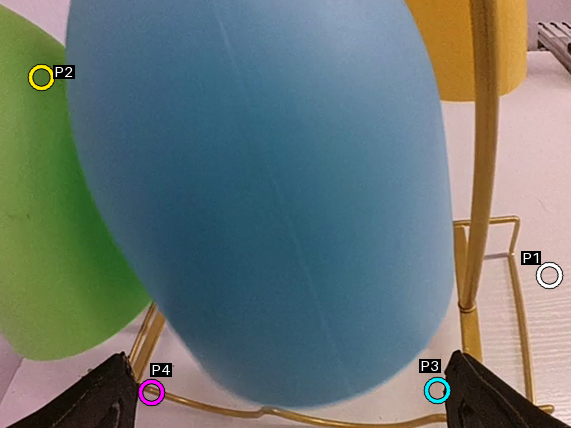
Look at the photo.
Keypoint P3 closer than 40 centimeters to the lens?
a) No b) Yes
b) Yes
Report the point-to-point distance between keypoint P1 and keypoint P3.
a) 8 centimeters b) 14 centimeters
b) 14 centimeters
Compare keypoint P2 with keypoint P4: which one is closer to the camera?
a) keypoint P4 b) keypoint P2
b) keypoint P2
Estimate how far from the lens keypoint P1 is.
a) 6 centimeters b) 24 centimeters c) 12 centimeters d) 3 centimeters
b) 24 centimeters
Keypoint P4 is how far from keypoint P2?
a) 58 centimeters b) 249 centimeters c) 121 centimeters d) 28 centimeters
d) 28 centimeters
